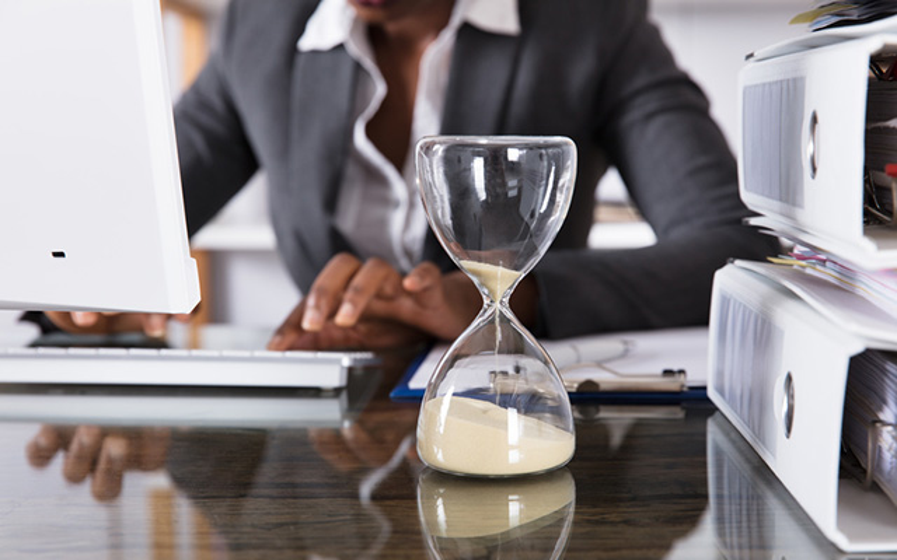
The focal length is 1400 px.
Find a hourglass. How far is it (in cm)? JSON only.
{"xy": [495, 349], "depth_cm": 82.3}
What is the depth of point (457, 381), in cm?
81.8
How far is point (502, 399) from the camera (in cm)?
80.8
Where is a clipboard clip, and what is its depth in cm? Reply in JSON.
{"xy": [628, 382], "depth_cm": 99.1}
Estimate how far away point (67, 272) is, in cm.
89.0
